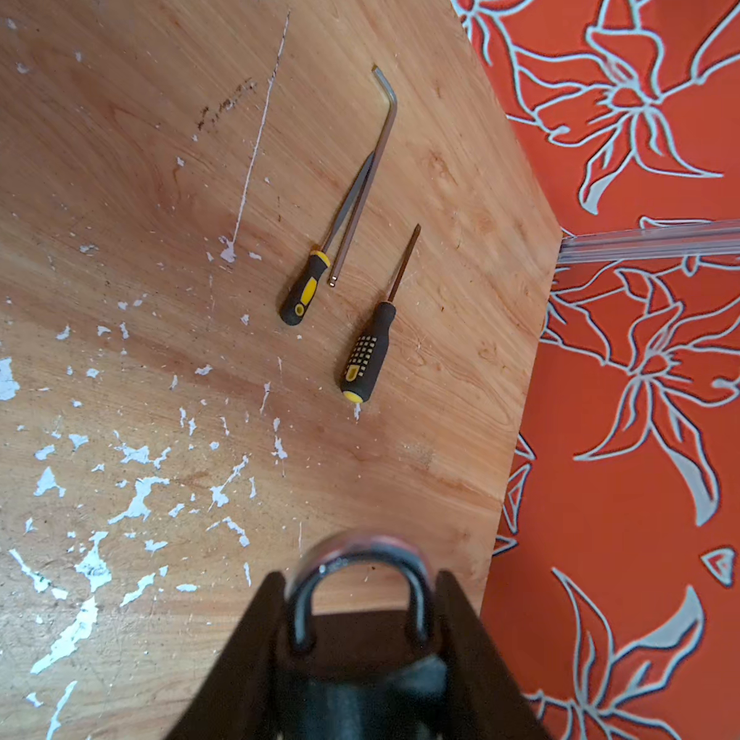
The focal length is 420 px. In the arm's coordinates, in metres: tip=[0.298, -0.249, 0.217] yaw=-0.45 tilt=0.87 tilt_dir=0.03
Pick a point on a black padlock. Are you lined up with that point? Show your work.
Black padlock: pixel (369, 640)
Where the gripper would land if lowered vertically: (85, 426)
Gap right in the image ≈ -0.013 m (measured in the arm's xy plane; from this camera angle, the point appears right of the landing spot)
Gap up in the image ≈ 0.006 m (measured in the arm's xy plane; from this camera angle, the point appears below the landing spot)
Image right, in the arm's axes = (cos(yaw), sin(yaw)) = (cos(-0.45), sin(-0.45)) = (0.900, -0.435)
Image up, in the arm's axes = (-sin(yaw), cos(yaw)) = (0.435, 0.900)
Move = gap right · image right + gap up · image up = -0.013 · (0.900, -0.435) + 0.006 · (0.435, 0.900) = (-0.009, 0.011) m
New position = tip + move = (0.298, -0.249) + (-0.009, 0.011) = (0.289, -0.238) m
Length of the move = √((-0.009)² + 0.011²) = 0.014 m
Lined up (within 0.02 m)? 0.014 < 0.02, so yes
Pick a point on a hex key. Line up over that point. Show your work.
Hex key: pixel (383, 135)
Where the gripper would land if lowered vertically: (85, 426)
Gap right in the image ≈ 0.249 m
Gap up in the image ≈ 0.210 m
Image right, in the arm's axes = (cos(yaw), sin(yaw)) = (cos(-0.45), sin(-0.45)) = (0.900, -0.435)
Image up, in the arm's axes = (-sin(yaw), cos(yaw)) = (0.435, 0.900)
Move = gap right · image right + gap up · image up = 0.249 · (0.900, -0.435) + 0.210 · (0.435, 0.900) = (0.315, 0.081) m
New position = tip + move = (0.298, -0.249) + (0.315, 0.081) = (0.613, -0.168) m
Length of the move = √(0.315² + 0.081²) = 0.325 m
Lined up already (within 0.02 m)? 0.325 ≥ 0.02, so no
